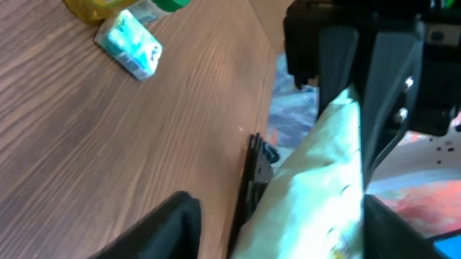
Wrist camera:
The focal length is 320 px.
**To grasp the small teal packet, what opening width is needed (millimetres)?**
50

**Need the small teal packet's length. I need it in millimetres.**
77

